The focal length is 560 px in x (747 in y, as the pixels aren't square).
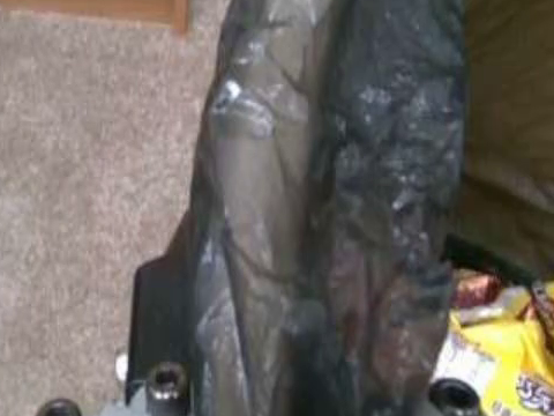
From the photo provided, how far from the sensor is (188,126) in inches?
25.12

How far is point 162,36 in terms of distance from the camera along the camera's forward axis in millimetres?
702

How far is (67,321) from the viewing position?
50.3cm

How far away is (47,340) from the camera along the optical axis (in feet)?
1.611

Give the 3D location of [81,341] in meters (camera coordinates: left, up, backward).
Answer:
(0.180, -0.092, -0.497)

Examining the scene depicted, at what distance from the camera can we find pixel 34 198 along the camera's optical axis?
1.828 feet

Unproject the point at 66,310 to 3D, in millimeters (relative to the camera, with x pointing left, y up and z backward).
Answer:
(199, -73, -508)

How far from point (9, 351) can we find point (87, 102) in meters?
0.245

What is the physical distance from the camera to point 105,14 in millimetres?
699

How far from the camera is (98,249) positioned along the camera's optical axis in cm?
54.5

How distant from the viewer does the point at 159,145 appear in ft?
2.038

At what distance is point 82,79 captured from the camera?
2.116 ft

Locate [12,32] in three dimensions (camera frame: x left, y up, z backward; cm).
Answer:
(32.8, 16.5, -65.9)
